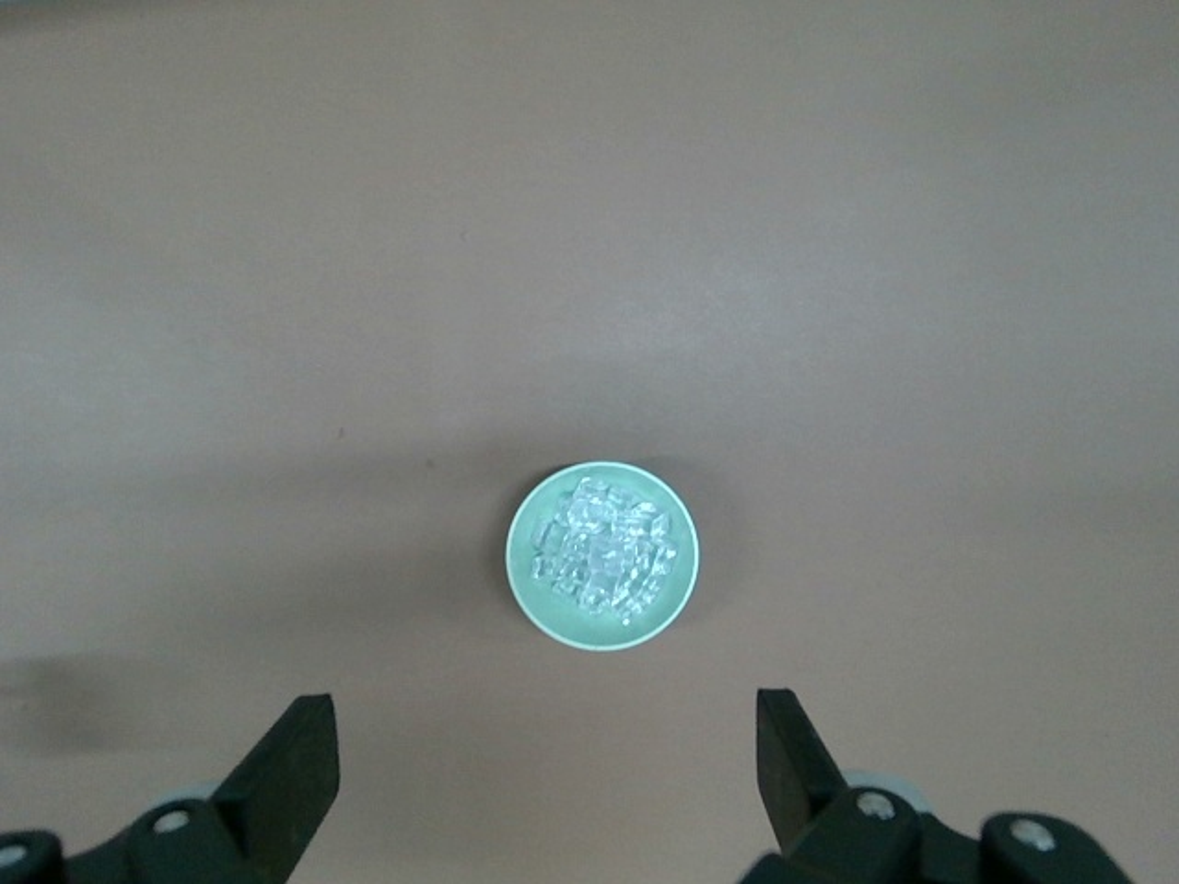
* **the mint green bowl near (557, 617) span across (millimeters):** 134
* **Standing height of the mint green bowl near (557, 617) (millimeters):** 48
